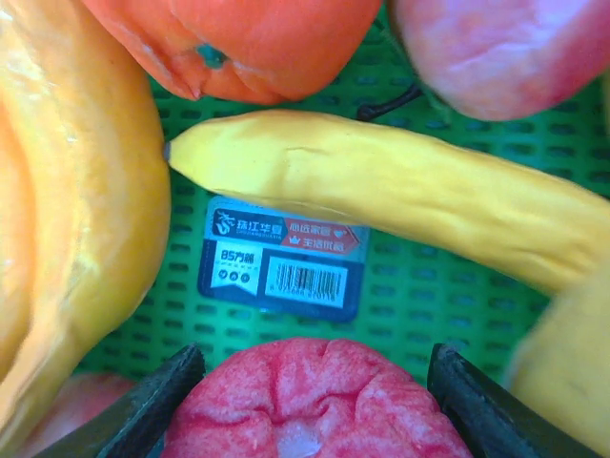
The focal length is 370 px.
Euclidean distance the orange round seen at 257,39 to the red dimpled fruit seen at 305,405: 7.2 centimeters
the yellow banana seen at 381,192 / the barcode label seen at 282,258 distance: 4.8 centimeters
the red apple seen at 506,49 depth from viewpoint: 6.7 centimeters
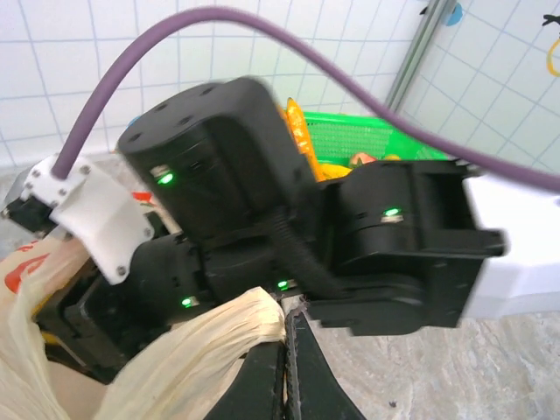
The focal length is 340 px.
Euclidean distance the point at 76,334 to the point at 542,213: 23.5 centimeters
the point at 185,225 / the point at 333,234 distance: 7.4 centimeters
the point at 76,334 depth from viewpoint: 18.1 centimeters
